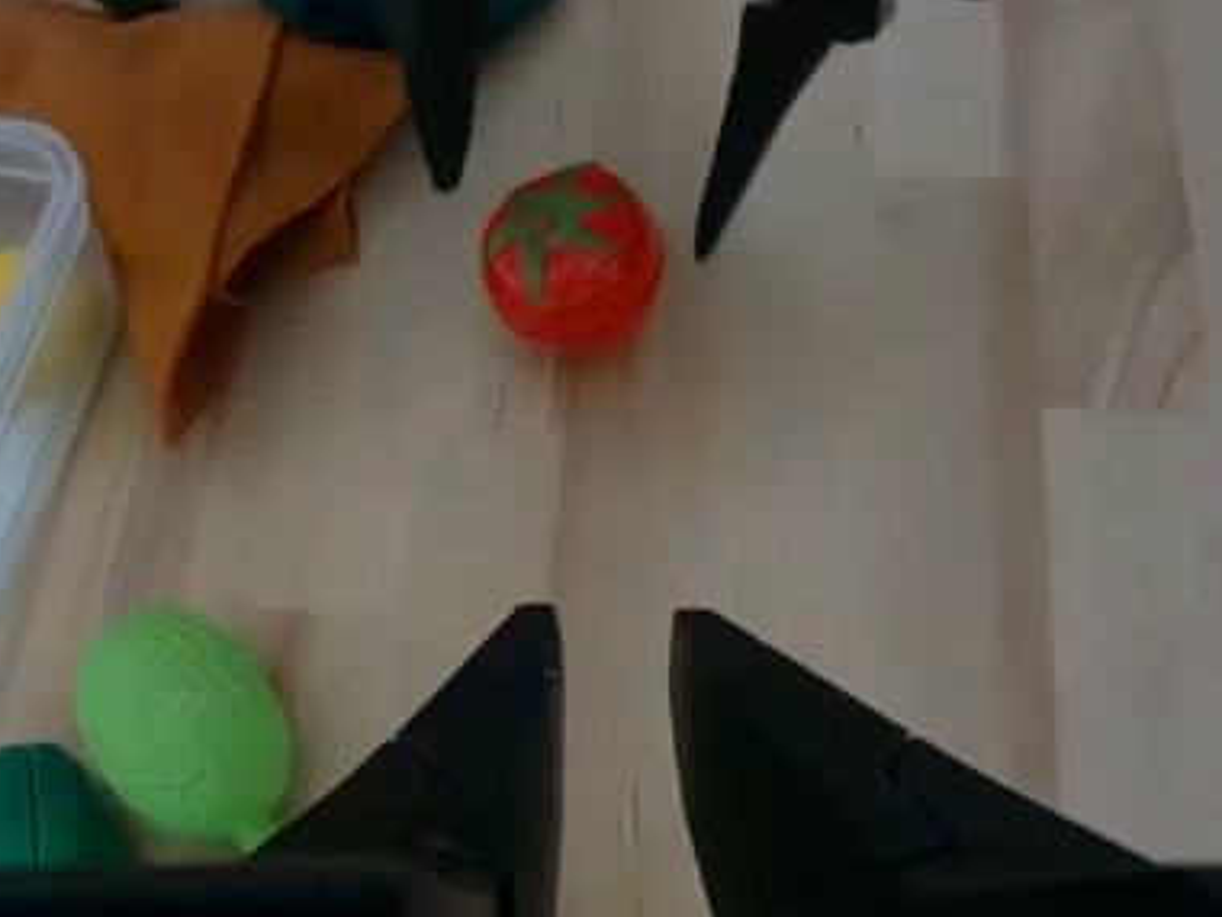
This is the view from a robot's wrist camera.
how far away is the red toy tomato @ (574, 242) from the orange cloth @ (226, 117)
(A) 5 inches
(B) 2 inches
A
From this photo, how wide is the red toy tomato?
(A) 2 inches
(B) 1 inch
A
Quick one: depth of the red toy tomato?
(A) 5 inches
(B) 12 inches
B
